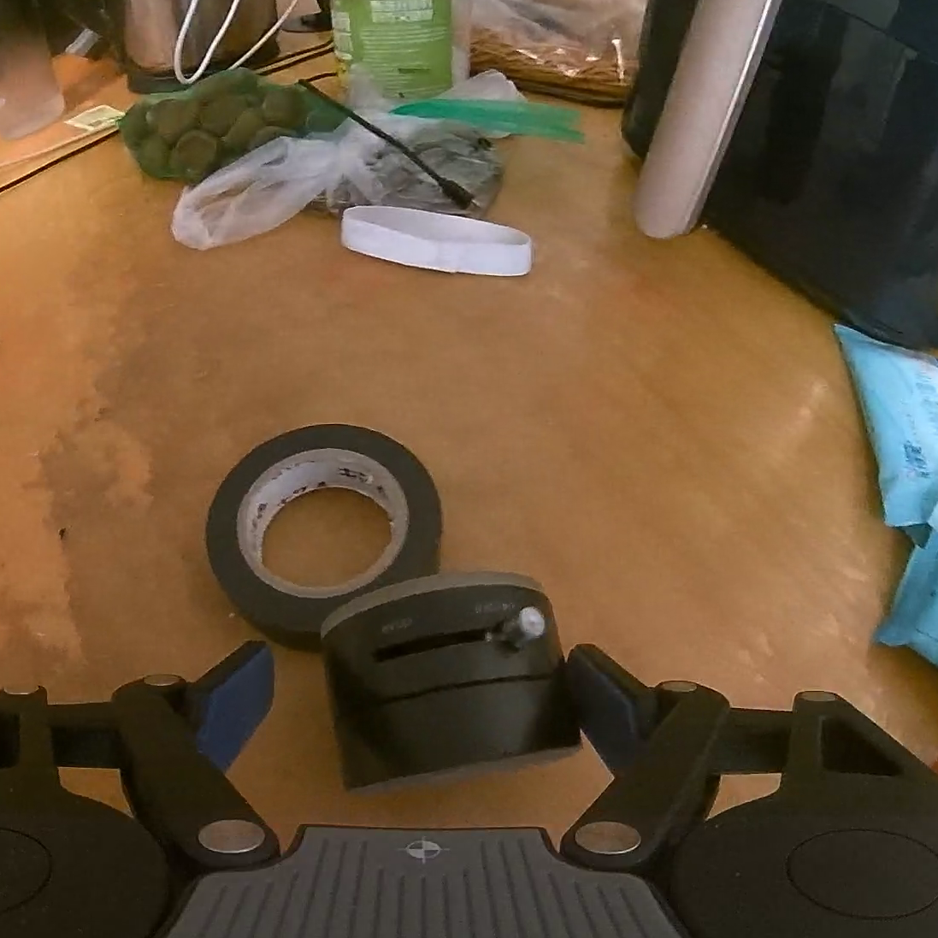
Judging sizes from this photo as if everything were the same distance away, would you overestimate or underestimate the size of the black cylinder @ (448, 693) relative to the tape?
overestimate
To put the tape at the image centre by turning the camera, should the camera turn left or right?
left
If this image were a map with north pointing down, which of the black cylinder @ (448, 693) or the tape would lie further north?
the black cylinder
